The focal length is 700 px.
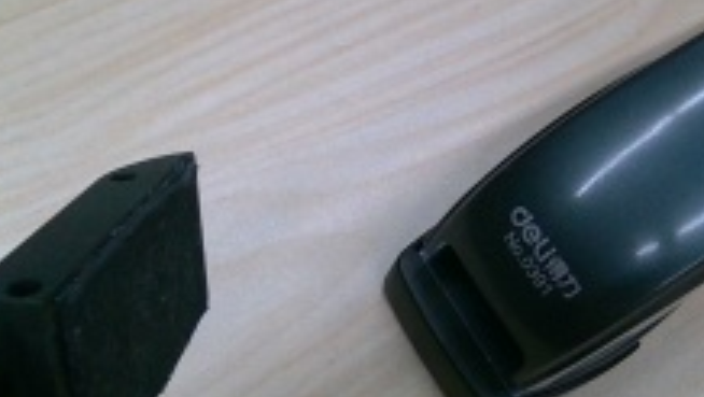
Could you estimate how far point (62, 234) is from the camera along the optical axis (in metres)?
0.08

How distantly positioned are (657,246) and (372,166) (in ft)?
0.28

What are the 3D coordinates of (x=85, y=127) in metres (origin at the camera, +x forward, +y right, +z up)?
(0.194, -0.070, 0.019)

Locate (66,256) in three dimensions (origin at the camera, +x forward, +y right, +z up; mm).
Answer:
(77, -30, -6)

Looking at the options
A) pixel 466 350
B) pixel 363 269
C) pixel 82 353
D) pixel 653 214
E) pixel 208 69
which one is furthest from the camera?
pixel 208 69

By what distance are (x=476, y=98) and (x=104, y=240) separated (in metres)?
0.15

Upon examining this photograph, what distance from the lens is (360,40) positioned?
0.702 ft

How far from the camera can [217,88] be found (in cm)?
20.2

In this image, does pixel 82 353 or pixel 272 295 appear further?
pixel 272 295

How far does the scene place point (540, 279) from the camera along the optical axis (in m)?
0.13

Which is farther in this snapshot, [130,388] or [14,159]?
[14,159]

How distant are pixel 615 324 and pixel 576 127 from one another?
0.04 m

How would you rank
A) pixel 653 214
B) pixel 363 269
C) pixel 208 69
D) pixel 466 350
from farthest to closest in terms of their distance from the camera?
pixel 208 69
pixel 363 269
pixel 466 350
pixel 653 214

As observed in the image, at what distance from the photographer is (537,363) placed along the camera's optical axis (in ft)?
0.46

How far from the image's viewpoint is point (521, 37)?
22.0 cm

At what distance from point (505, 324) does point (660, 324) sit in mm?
62

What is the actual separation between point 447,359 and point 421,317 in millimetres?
11

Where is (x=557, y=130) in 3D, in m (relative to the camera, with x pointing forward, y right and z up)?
(0.140, 0.042, 0.014)

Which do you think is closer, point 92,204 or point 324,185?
point 92,204

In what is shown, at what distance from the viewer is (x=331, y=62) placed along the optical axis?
209 millimetres

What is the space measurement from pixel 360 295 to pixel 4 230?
8.7 cm

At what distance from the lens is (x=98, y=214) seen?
8.7cm

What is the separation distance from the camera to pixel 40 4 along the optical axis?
210mm
